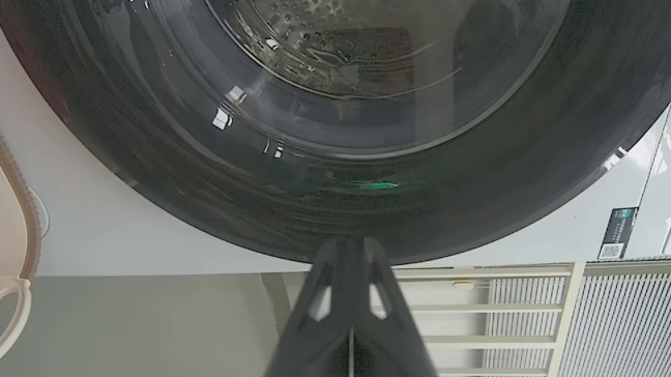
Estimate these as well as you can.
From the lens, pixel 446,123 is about 438 mm away.
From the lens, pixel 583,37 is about 367 mm away.
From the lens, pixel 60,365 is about 732 mm away.
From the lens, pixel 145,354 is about 969 mm away.
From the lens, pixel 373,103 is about 453 mm away.
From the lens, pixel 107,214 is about 513 mm away.
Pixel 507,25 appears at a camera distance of 392 mm.
